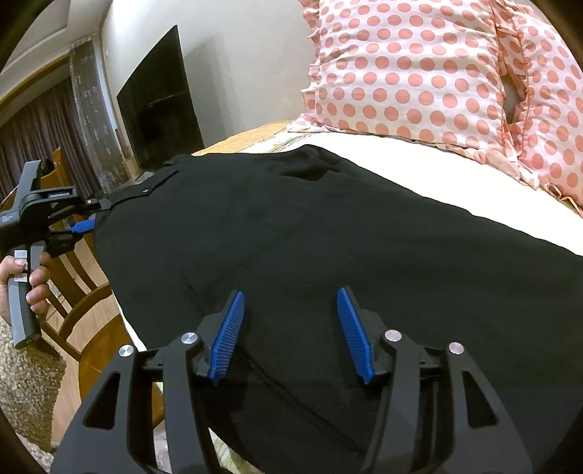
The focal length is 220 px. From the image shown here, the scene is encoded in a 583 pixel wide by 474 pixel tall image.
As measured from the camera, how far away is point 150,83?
69.9 centimetres

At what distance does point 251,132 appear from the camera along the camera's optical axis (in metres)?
0.556

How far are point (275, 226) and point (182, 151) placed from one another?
0.900 m

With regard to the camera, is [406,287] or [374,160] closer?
[406,287]

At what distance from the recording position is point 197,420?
0.040 meters

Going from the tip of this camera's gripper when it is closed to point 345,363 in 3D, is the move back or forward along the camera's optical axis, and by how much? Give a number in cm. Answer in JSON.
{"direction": "back", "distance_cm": 3.6}

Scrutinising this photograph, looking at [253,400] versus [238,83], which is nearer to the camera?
[253,400]

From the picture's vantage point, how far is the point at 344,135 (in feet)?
1.343

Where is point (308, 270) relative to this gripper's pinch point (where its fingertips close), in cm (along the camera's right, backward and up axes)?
(1.0, -0.7, 1.6)

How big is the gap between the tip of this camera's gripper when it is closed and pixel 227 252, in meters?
0.058

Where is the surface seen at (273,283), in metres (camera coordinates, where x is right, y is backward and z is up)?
(-0.010, -0.133, -0.027)

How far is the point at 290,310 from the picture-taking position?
0.119 metres

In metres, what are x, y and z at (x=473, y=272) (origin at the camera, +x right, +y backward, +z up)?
(0.120, -0.110, -0.023)

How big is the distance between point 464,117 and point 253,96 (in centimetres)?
68.3

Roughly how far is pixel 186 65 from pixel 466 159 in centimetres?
116.9

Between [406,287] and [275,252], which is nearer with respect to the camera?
[406,287]

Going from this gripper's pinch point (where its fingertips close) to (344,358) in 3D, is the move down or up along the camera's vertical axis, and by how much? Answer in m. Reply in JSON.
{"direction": "down", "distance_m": 0.021}

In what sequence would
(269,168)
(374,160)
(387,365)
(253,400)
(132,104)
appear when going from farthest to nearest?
(132,104) > (374,160) > (269,168) > (253,400) > (387,365)

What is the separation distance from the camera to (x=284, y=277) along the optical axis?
13.5 centimetres

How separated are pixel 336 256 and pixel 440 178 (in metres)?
0.202

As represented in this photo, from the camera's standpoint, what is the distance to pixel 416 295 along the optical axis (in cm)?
11.2

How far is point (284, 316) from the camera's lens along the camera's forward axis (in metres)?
0.116

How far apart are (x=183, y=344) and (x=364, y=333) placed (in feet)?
0.225

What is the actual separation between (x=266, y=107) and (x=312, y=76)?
258 millimetres

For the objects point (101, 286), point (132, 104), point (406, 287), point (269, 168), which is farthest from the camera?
point (132, 104)

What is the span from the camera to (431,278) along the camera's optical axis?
0.117 m

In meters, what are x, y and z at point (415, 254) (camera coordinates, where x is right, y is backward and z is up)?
(0.082, -0.131, -0.011)
